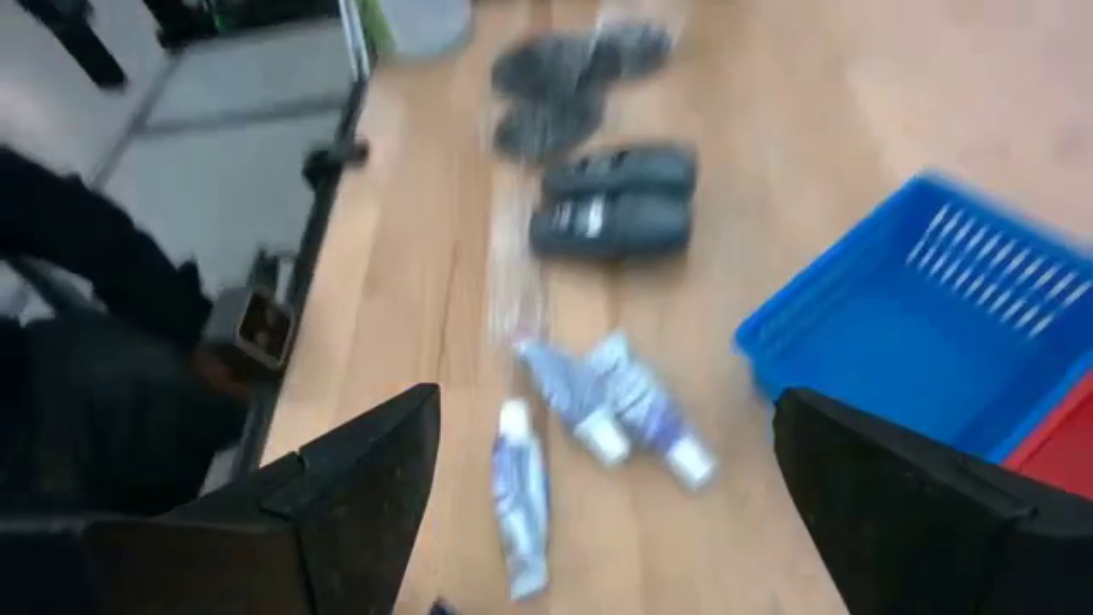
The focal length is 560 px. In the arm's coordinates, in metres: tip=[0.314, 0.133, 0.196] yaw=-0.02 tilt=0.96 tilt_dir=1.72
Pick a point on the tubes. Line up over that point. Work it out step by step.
Tubes: pixel (598, 410)
Spot straight below the gripper: (663, 566)
Error right in the picture ≈ -0.027 m
Error up in the picture ≈ 0.078 m
Picture right, in the arm's axes = (cos(yaw), sin(yaw)) = (cos(-0.02), sin(-0.02)) = (1.000, -0.020)
Picture up, in the arm's axes = (-sin(yaw), cos(yaw)) = (0.020, 1.000)
Move = error right · picture right + error up · picture up = -0.027 · (1.000, -0.020) + 0.078 · (0.020, 1.000) = (-0.025, 0.079) m
Target = tip + move = (0.314, 0.133) + (-0.025, 0.079) = (0.289, 0.212) m
Length of the move = √((-0.025)² + 0.079²) = 0.083 m
Lined up before the move (within 0.02 m)? 0.083 ≥ 0.02, so no
